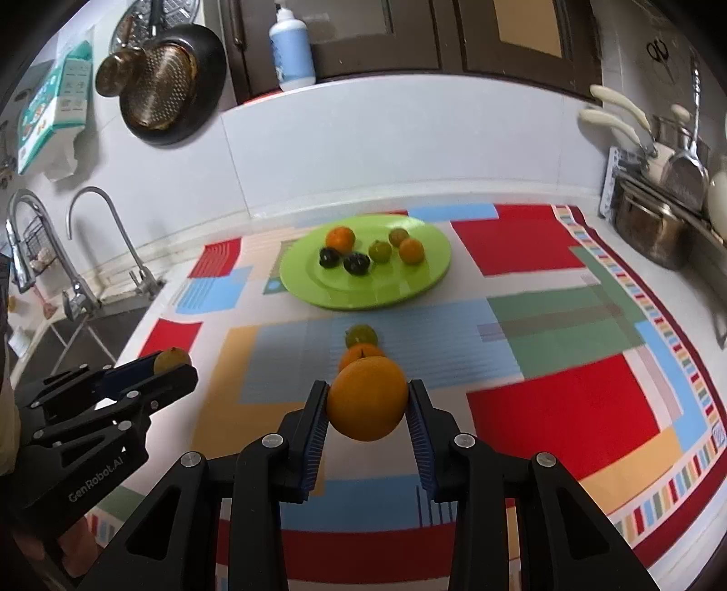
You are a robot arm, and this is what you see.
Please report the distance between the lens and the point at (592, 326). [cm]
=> 23.4 centimeters, roughly.
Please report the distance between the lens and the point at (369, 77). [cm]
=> 30.8 centimeters, roughly.
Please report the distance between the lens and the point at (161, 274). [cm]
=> 46.2 centimeters, roughly.
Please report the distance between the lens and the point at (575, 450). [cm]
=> 15.1 centimeters, roughly.
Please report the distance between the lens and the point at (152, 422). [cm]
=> 21.1 centimeters, roughly.
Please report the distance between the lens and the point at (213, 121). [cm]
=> 32.5 centimeters, roughly.
